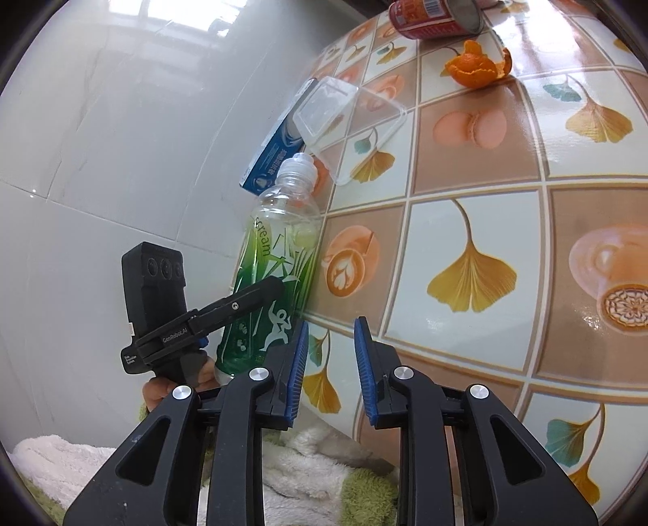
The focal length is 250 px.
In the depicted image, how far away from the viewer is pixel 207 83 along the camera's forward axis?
38.8 centimetres

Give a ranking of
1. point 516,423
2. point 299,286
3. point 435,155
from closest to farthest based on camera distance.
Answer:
point 516,423 → point 435,155 → point 299,286

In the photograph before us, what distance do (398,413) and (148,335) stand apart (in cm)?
17.7

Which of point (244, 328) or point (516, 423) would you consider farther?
point (244, 328)

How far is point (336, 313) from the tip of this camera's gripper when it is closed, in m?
0.08

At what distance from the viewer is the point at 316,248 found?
0.24 metres

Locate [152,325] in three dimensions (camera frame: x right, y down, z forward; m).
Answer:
(-0.150, 0.050, 0.169)

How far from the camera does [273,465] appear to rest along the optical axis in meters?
0.22

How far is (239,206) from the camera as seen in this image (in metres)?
0.46

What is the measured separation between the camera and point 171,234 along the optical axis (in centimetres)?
37.5

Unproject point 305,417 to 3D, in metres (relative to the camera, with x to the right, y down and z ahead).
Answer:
(-0.028, 0.173, 0.249)

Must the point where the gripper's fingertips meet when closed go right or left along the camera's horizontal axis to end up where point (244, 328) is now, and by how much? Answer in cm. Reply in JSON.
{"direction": "left", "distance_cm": 6.5}

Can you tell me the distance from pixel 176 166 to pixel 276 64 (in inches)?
15.80

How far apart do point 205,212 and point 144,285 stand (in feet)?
0.93

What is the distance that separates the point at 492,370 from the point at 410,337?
0.06 m

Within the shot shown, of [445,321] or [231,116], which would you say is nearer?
[445,321]

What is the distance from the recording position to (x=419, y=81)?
187mm

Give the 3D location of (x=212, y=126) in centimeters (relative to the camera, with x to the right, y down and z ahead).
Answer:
(-23.9, -28.7, 40.9)

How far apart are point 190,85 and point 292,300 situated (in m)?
0.52

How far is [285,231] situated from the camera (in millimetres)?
214

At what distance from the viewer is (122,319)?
0.32m

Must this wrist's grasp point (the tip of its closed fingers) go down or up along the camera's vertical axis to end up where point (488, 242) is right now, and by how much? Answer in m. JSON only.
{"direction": "up", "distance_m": 0.050}

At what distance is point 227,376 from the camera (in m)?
0.17

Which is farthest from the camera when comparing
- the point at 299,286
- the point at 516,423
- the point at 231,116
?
the point at 231,116

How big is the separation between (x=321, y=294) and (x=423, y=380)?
0.532 feet

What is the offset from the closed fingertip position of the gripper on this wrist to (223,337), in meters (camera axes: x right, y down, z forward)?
(-0.081, 0.017, 0.043)

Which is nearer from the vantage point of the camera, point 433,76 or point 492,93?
point 492,93
